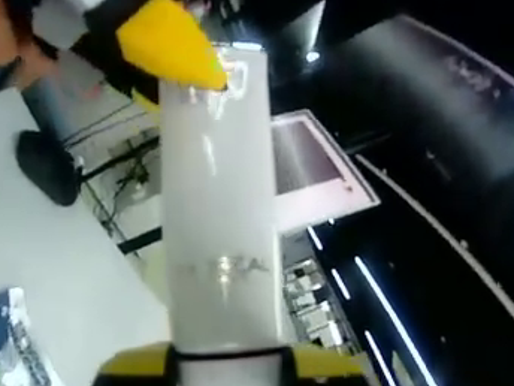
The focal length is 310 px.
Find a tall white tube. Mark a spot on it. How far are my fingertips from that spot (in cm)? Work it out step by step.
Where the fingertips would meet: at (259, 340), depth ≈ 12.8 cm
Tall white tube: at (223, 253), depth ≈ 10.7 cm
Forward = object depth − fingertip depth = 10.7 − 12.8 = -2.1 cm
Right of the fingertips ≈ -1.5 cm
Down from the fingertips ≈ -4.1 cm
Distance = √(forward² + right² + down²) = √((-2.1)² + (-1.5)² + (-4.1)²) = 4.8 cm
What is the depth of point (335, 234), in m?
5.43
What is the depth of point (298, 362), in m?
0.10
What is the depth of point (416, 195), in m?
3.29
